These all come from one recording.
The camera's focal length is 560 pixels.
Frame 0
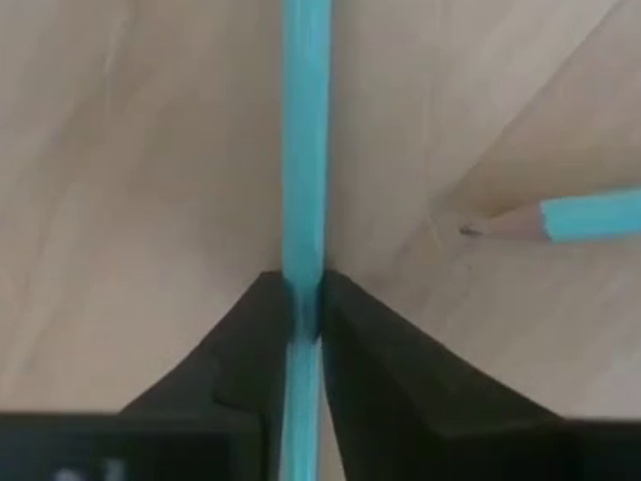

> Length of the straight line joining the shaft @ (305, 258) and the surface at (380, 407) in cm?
The shaft @ (305, 258) and the surface at (380, 407) sit about 3 cm from each other.
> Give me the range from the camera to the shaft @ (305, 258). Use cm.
The image puts the shaft @ (305, 258) at a depth of 10 cm.
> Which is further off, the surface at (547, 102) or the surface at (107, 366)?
Between the surface at (547, 102) and the surface at (107, 366), the one lying at greater depth is the surface at (107, 366).
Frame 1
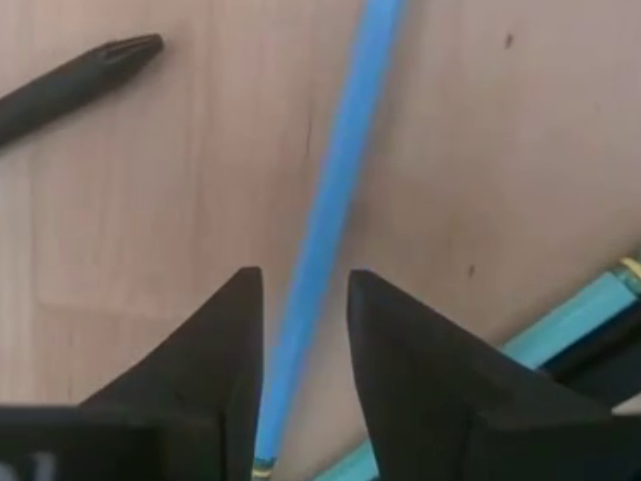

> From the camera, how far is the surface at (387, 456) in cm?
The distance between the camera and the surface at (387, 456) comes out to 9 cm.
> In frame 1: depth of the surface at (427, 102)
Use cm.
By my estimate, the surface at (427, 102) is 12 cm from the camera.
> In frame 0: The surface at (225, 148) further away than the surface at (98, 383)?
no
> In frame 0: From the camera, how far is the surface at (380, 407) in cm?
From where the picture was taken, the surface at (380, 407) is about 8 cm away.
